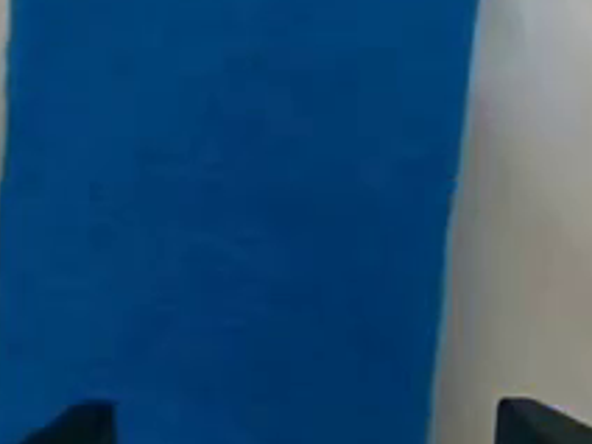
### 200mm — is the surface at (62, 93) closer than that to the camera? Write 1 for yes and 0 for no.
1

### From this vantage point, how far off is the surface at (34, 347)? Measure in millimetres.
129mm

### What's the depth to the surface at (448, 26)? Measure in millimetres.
118mm

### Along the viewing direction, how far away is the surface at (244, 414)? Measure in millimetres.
124mm

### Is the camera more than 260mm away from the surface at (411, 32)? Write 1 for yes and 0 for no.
0

